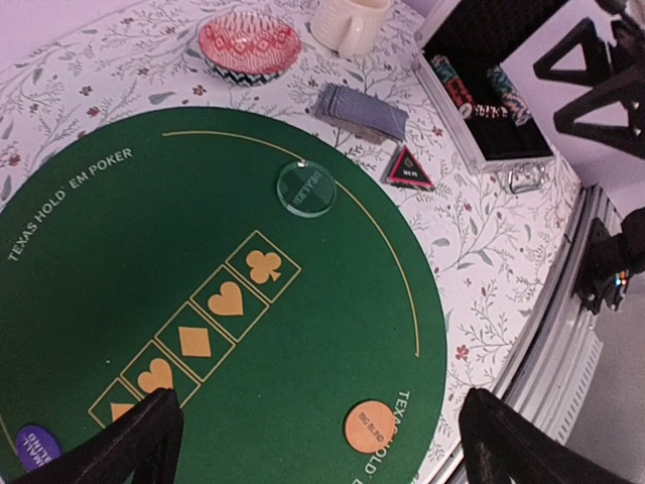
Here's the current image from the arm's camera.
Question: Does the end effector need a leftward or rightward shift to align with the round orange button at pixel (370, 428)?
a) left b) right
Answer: b) right

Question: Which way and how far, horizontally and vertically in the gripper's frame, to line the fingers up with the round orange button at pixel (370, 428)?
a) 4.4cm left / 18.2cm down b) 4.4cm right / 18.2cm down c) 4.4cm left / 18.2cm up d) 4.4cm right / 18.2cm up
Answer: b) 4.4cm right / 18.2cm down

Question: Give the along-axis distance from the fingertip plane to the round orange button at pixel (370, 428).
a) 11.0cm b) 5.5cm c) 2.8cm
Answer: a) 11.0cm

